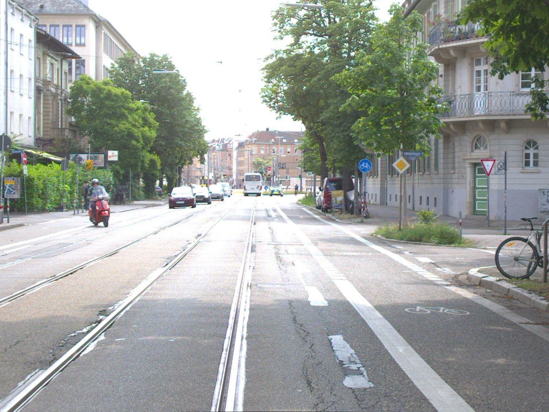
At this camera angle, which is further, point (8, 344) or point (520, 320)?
point (520, 320)

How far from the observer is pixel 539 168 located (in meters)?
50.0

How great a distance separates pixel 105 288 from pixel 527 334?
687cm

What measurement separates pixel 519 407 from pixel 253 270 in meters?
12.8

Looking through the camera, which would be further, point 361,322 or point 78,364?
point 361,322

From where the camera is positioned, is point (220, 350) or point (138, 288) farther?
point (138, 288)

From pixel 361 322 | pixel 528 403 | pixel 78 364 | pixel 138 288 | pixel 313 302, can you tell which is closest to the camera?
pixel 528 403

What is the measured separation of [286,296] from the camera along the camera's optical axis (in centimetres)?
1610

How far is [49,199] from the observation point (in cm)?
5890

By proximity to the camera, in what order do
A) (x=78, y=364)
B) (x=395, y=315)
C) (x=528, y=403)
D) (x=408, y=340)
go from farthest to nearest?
(x=395, y=315) > (x=408, y=340) > (x=78, y=364) > (x=528, y=403)

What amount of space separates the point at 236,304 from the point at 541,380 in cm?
607

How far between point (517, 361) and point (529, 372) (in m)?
0.72

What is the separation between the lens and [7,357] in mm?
10267

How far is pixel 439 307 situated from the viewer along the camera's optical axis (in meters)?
15.1

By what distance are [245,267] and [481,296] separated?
575 cm

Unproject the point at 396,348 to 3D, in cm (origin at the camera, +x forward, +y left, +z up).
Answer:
(1111, -115, -134)

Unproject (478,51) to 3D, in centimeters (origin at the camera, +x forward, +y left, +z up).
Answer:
(5229, -909, 682)

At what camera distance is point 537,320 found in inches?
549

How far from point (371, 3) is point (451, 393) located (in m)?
49.0

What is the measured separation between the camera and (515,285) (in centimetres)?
1774

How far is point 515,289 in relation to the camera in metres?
17.4

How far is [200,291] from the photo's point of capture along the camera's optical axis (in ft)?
55.2

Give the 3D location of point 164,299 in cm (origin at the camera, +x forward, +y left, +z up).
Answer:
(1537, 144, -122)
